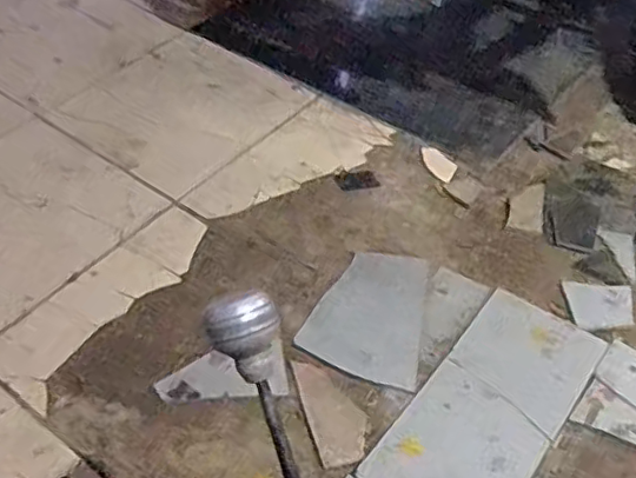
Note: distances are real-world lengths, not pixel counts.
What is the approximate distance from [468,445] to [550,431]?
12.0cm

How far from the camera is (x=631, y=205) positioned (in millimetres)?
1172

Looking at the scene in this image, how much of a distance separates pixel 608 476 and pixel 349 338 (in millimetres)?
402

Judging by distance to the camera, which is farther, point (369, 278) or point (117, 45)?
point (117, 45)

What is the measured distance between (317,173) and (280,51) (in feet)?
1.512

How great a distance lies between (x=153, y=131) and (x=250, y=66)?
0.853 ft

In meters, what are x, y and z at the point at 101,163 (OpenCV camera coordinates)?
(-0.386, -0.135, 1.256)

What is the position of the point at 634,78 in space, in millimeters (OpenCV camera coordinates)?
(635, -323, 1339)

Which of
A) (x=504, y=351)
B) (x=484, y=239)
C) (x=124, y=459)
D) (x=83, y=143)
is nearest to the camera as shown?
(x=124, y=459)

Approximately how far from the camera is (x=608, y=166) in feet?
4.062

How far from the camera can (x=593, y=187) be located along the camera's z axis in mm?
1204

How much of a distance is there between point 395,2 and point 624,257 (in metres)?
0.783

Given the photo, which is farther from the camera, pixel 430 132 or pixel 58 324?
pixel 430 132

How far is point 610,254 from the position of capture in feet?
3.600

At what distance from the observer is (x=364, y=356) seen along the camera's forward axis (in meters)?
0.995

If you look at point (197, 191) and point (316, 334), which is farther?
point (197, 191)

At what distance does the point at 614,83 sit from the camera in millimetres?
1351

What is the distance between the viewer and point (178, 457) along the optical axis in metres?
0.894

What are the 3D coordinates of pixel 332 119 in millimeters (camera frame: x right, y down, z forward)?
(29, -230, 1323)

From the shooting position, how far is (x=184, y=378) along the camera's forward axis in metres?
0.960

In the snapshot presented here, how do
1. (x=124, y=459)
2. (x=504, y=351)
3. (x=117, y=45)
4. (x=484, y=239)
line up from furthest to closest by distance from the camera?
(x=117, y=45), (x=484, y=239), (x=504, y=351), (x=124, y=459)

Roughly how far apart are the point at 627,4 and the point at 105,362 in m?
1.183

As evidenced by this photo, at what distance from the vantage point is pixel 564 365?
0.961 meters
